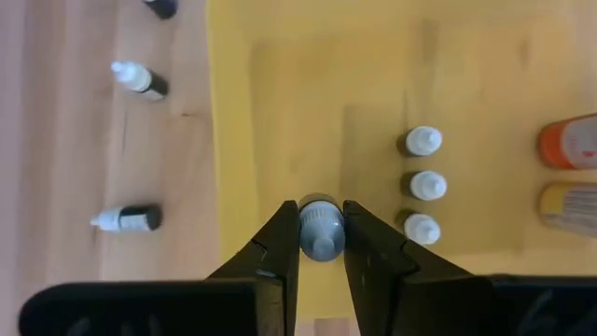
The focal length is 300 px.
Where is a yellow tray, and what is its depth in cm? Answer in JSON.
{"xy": [308, 104], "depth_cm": 22.4}
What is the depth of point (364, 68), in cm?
22.3
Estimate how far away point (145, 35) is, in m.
0.234
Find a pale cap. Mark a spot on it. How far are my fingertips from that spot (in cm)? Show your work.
Where the fingertips would meet: at (325, 217), depth ~ 10.9 cm
Pale cap: at (321, 227), depth ~ 9.2 cm
Forward = object depth - fingertip depth = 9.2 - 10.9 = -1.7 cm
Right of the fingertips ~ -0.3 cm
Down from the fingertips ~ 0.0 cm
Total distance = sqrt(forward**2 + right**2 + down**2) = sqrt((-1.7)**2 + (-0.3)**2 + 0.0**2) = 1.7 cm
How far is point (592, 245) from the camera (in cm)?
20.8
